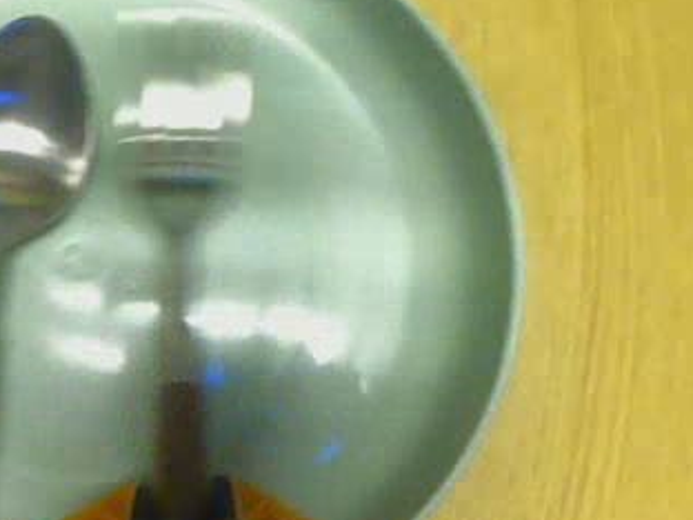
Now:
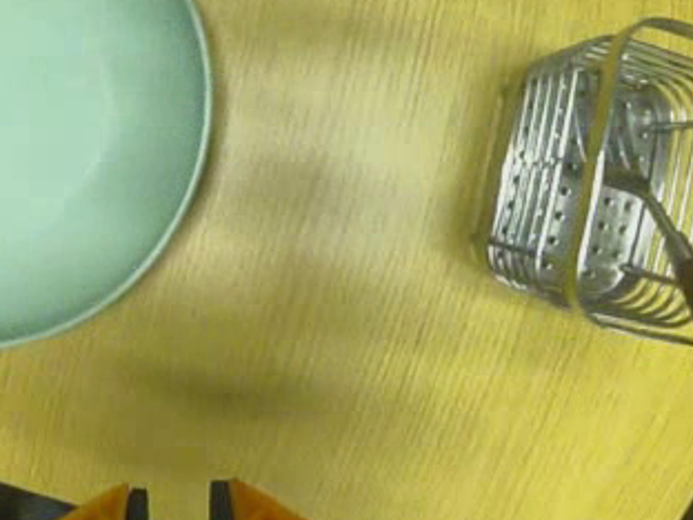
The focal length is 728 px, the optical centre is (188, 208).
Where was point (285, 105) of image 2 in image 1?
[543, 214]
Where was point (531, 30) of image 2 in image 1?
out of view
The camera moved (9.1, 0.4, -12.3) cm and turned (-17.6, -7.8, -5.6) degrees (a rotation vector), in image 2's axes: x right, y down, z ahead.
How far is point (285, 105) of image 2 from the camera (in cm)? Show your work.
In image 1: (543, 214)
Lens distortion: too large to triangulate
Estimated depth ≈ 29.4 cm
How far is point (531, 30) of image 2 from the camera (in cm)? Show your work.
In image 1: out of view, so can't triangulate
Estimated depth ≈ 28.0 cm
